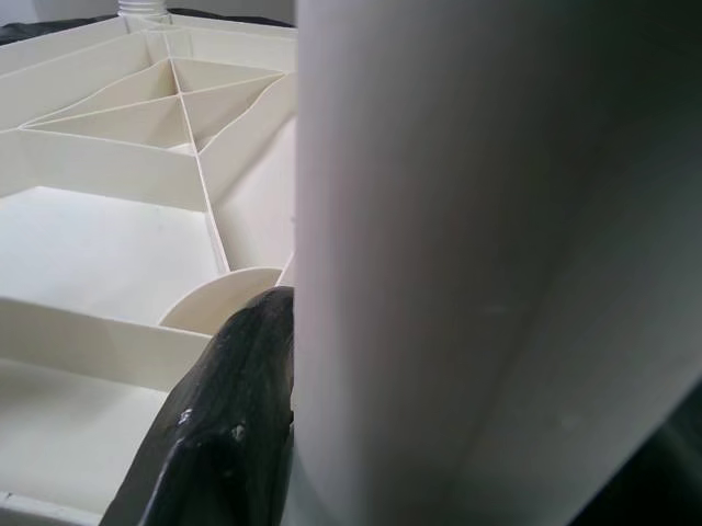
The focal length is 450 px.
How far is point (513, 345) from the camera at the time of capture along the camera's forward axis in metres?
0.055

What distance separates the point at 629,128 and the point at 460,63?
0.018m

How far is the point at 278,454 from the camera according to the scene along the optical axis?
6.2 cm

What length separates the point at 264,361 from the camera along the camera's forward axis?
65 mm

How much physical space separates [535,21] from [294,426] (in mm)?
57

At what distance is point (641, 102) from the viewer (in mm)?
42

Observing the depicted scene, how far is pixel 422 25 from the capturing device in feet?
0.145

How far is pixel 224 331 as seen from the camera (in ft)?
0.236

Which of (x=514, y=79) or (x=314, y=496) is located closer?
(x=514, y=79)

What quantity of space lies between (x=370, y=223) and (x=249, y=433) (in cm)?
3.2

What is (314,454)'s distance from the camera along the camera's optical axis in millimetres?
61

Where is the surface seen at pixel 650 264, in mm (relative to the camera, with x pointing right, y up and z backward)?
(34, -1, -50)

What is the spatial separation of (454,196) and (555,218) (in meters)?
0.011

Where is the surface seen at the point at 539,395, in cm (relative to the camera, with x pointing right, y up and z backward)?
(2.5, -1.8, -5.9)

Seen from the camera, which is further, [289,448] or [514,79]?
[289,448]

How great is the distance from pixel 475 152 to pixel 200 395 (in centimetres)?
4.8

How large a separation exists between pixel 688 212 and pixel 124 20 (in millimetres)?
504

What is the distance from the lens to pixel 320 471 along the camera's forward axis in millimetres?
61

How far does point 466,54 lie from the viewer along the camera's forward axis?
0.142 feet

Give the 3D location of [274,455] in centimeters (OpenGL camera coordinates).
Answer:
(-1.0, -2.7, -6.1)
